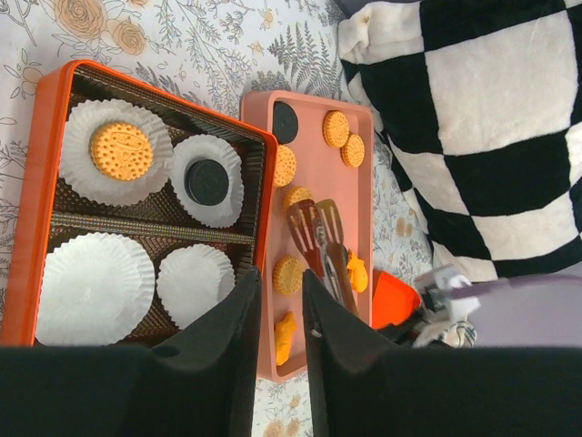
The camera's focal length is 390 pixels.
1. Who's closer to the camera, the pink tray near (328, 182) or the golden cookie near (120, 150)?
golden cookie
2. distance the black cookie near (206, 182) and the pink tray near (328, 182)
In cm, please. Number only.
20.5
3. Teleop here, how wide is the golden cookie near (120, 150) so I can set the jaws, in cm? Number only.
4.9
